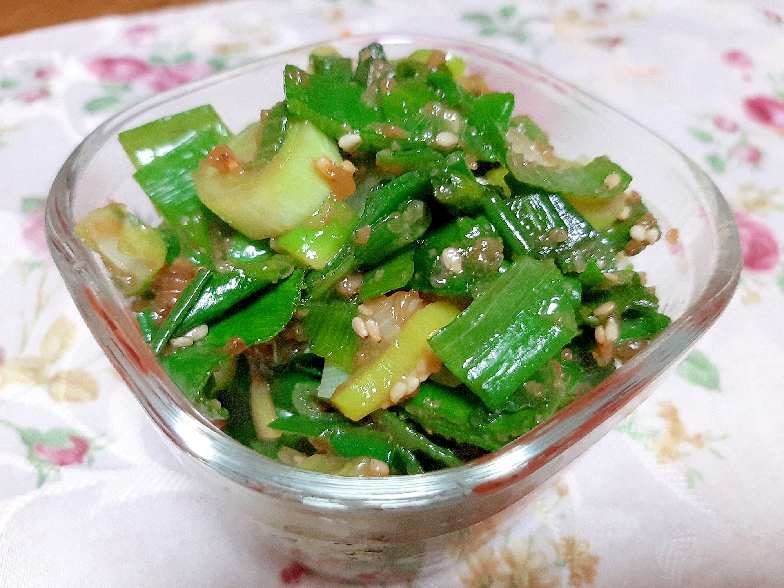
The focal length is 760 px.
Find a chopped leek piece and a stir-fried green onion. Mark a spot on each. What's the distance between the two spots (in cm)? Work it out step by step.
Chopped leek piece: pixel (509, 329), depth ≈ 10.4 cm
Stir-fried green onion: pixel (377, 264), depth ≈ 11.3 cm
Difference across the image ≈ 2.1 cm
Depth difference = 11.3 - 10.4 = 0.9 cm
Total distance = √(difference across the image² + depth difference²) = √(2.1² + 0.9²) = 2.3 cm
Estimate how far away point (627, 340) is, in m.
0.12
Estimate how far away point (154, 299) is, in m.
0.12
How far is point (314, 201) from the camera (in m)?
0.11
